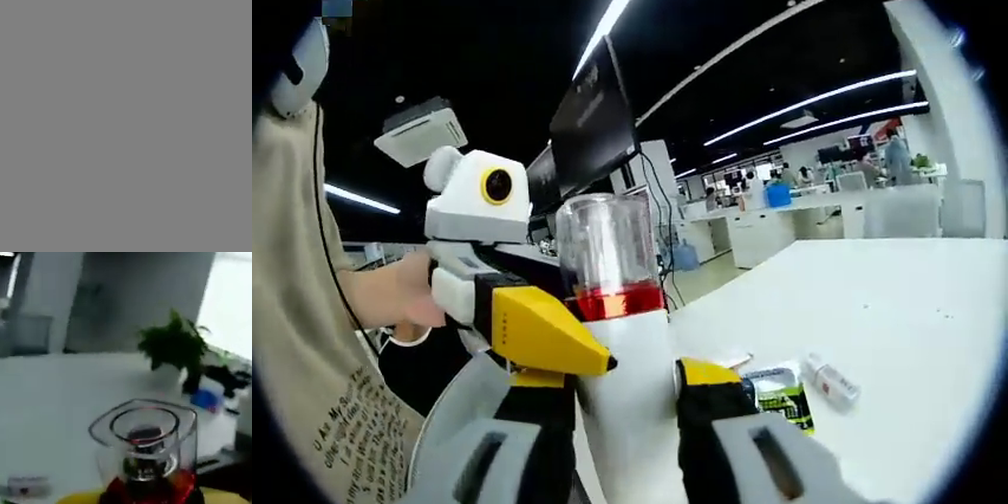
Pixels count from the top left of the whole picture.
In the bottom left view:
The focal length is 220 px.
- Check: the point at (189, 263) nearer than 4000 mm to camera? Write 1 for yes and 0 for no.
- 1
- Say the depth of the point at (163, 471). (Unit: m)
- The point at (163, 471) sits about 0.082 m away.
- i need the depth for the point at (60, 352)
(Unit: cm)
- It's 305.5 cm away.
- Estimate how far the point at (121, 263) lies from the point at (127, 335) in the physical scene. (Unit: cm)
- Estimated: 106.7 cm.
